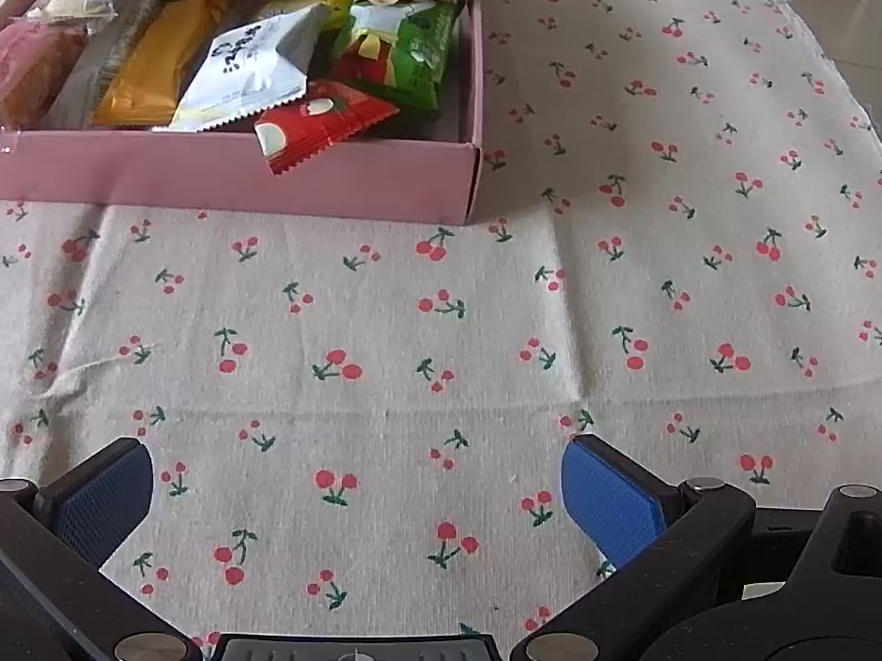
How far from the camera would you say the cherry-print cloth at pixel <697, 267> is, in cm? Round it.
27 cm
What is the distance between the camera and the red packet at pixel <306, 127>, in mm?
249 mm
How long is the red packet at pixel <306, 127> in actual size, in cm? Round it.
4 cm
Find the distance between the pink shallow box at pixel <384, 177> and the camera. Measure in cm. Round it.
27 cm
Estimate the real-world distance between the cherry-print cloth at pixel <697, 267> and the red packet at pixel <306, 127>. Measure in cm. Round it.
17 cm
